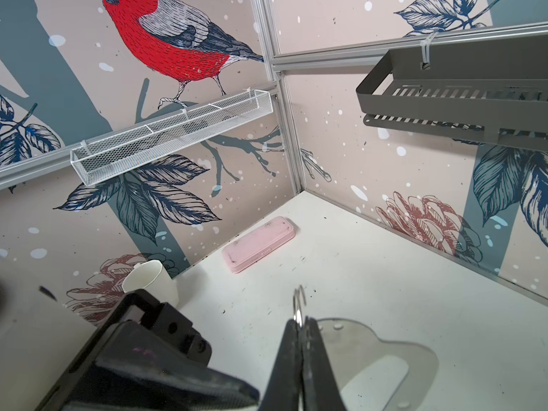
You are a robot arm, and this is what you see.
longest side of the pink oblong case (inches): 8.0
